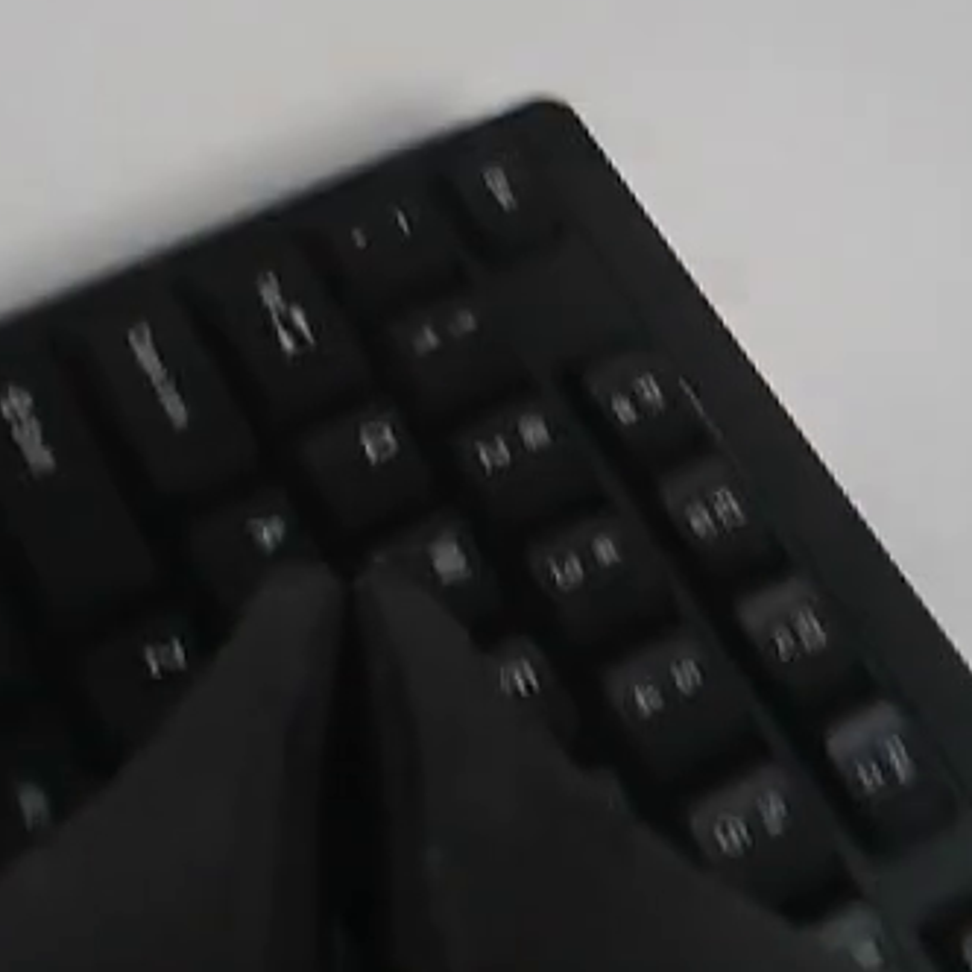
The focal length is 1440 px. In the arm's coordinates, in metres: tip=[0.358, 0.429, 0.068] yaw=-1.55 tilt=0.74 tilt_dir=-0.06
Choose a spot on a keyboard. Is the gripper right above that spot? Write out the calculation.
Keyboard: at (648, 543)
Going straight down, the gripper lands at: (280, 812)
Gap right in the picture ≈ 0.047 m
Gap up in the picture ≈ 0.033 m
Picture right, in the arm's axes = (cos(yaw), sin(yaw)) = (cos(-1.55), sin(-1.55)) = (0.021, -1.000)
Picture up, in the arm's axes = (-sin(yaw), cos(yaw)) = (1.000, 0.021)
Move = gap right × picture right + gap up × picture up = 0.047 × (0.021, -1.000) + 0.033 × (1.000, 0.021) = (0.034, -0.046) m
Target = tip + move = (0.358, 0.429) + (0.034, -0.046) = (0.392, 0.383) m
Distance to move = √(0.034² + (-0.046)²) = 0.057 m
Lined up (within 0.02 m)? 0.057 ≥ 0.02, so no
